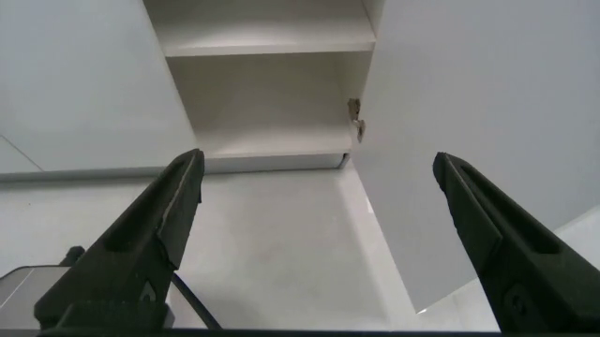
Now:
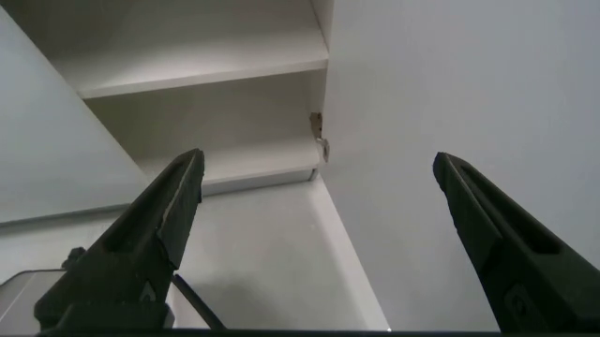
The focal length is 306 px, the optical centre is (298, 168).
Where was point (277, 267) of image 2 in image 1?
[304, 238]
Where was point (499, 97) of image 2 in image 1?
[530, 26]
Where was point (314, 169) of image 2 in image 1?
[345, 154]
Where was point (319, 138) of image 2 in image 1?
[355, 119]
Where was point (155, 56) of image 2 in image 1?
[227, 29]
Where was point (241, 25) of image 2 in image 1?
[300, 12]
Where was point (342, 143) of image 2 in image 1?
[379, 118]
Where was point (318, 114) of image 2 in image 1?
[356, 100]
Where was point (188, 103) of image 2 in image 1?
[236, 87]
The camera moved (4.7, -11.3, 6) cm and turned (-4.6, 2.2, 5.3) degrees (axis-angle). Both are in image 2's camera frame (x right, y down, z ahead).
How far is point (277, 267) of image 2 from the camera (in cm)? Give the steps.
In image 1: (304, 238)
Lens distortion: small
With the camera's turn undone = (304, 238) rotated by (4.6, -2.2, -5.3) degrees = (297, 212)
Parallax in y = 212 - 267 = -55 px
Pixels from centre = 212 - 168 = 44 px
Depth = (focal length * move down - pixels from centre * move ahead) / parallax = (306 * (-11.3) - 44 * 6) / (-55) = (-3457.8 - 264) / (-55) = -3721.8 / (-55) = 67.7 cm
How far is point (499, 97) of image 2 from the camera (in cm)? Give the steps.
In image 1: (530, 26)
Lens distortion: small
With the camera's turn undone = (530, 26) rotated by (4.6, -2.2, -5.3) degrees = (506, -22)
Parallax in y = -22 - 97 = -119 px
Pixels from centre = -22 - 168 = -190 px
Depth = (focal length * move down - pixels from centre * move ahead) / parallax = (306 * (-11.3) - (-190) * 6) / (-119) = (-3457.8 - (-1140)) / (-119) = -2317.8 / (-119) = 19.5 cm
